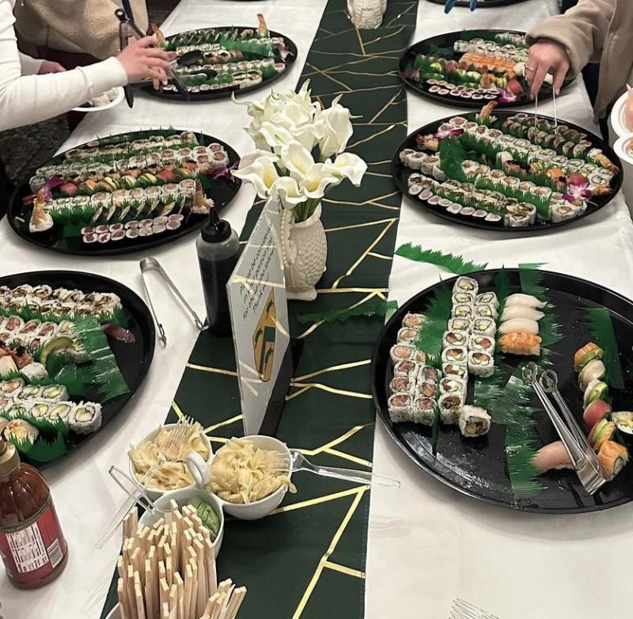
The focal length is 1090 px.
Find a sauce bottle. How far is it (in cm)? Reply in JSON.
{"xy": [217, 270], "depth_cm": 160.1}
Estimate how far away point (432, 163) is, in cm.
201.9
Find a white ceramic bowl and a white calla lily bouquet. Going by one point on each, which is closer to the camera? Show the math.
White ceramic bowl: at (267, 500), depth: about 137.3 cm
White calla lily bouquet: at (299, 150), depth: about 155.1 cm
Compare the depths: 137.3 < 155.1
Answer: white ceramic bowl
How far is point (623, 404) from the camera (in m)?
1.510
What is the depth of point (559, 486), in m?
1.423
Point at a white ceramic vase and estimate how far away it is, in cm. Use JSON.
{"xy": [303, 254], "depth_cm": 167.6}
